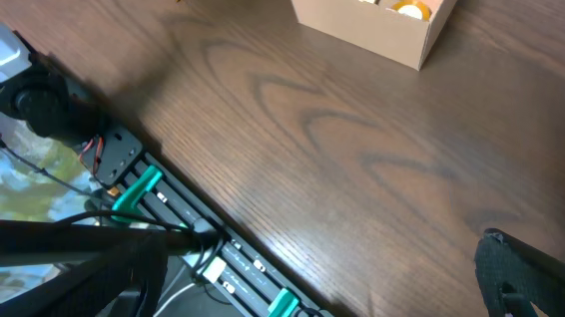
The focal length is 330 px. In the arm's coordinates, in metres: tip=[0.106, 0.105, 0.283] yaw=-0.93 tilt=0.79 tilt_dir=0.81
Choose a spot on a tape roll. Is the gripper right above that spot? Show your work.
Tape roll: at (411, 4)
Going straight down, the gripper lands at: (361, 254)
Gap right in the image: about 0.083 m
Gap up in the image: about 0.319 m
Image right, in the arm's axes = (cos(yaw), sin(yaw)) = (cos(-0.93), sin(-0.93)) = (0.598, -0.802)
Image up, in the arm's axes = (-sin(yaw), cos(yaw)) = (0.802, 0.598)
Move = gap right * image right + gap up * image up = 0.083 * (0.598, -0.802) + 0.319 * (0.802, 0.598) = (0.305, 0.124) m
New position = tip + move = (0.106, 0.105) + (0.305, 0.124) = (0.411, 0.229) m
Length of the move = sqrt(0.305^2 + 0.124^2) = 0.329 m
Lined up (within 0.02 m)? 0.329 >= 0.02, so no
